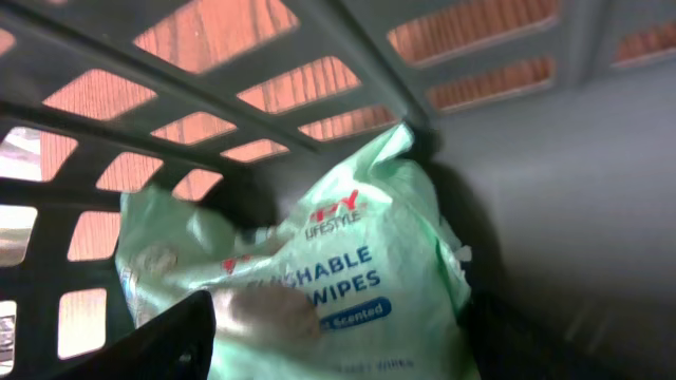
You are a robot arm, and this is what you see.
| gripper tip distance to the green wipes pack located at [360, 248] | 2.8 centimetres |
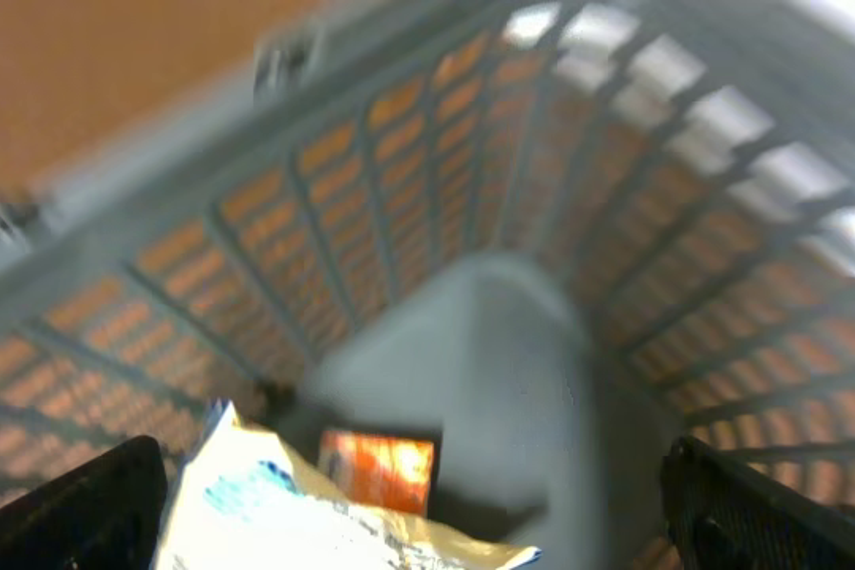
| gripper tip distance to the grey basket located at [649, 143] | 22.4 centimetres |
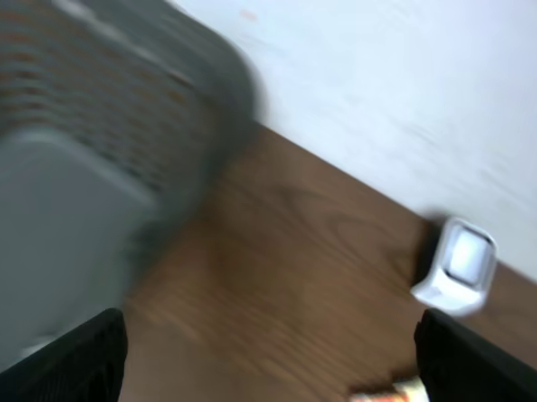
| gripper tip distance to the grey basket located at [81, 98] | 38.5 centimetres |
